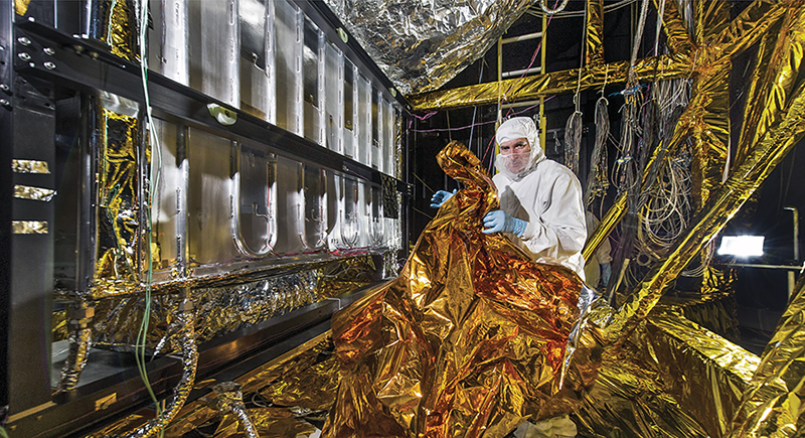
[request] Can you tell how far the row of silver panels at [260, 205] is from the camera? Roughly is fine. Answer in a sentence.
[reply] The range from the camera to the row of silver panels at [260, 205] is 54 in.
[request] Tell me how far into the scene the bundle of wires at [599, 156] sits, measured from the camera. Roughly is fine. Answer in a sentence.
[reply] The depth of the bundle of wires at [599, 156] is 88 in.
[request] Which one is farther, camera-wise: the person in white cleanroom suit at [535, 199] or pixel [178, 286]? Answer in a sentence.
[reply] Checking the person in white cleanroom suit at [535, 199] against pixel [178, 286], the farther from the camera turns out to be the person in white cleanroom suit at [535, 199].
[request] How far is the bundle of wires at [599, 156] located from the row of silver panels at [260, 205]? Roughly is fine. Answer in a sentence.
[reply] The row of silver panels at [260, 205] lies at a distance from the bundle of wires at [599, 156] of about 80 in.
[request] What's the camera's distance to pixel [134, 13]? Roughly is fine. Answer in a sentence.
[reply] The estimated depth of pixel [134, 13] from the camera is 37 in.
